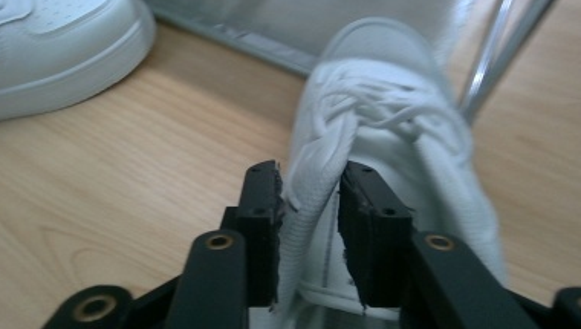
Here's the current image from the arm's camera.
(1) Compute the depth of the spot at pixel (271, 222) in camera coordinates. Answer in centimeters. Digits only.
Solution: 7.5
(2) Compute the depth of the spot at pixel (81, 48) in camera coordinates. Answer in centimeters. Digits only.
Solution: 23.7
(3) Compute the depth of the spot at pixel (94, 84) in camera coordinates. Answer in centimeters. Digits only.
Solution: 25.7
